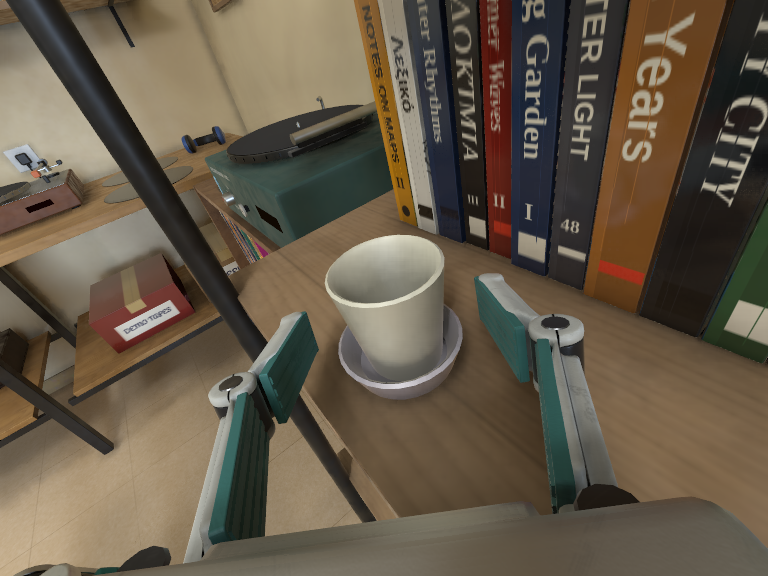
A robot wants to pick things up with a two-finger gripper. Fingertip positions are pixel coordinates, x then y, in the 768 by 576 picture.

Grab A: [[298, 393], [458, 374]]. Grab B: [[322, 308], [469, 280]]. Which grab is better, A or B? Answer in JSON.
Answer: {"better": "B", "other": "slips"}

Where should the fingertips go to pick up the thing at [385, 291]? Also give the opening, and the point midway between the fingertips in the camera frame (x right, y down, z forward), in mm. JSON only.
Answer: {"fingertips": [[322, 334], [469, 295]], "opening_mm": 81, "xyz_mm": [7, 15, 186]}

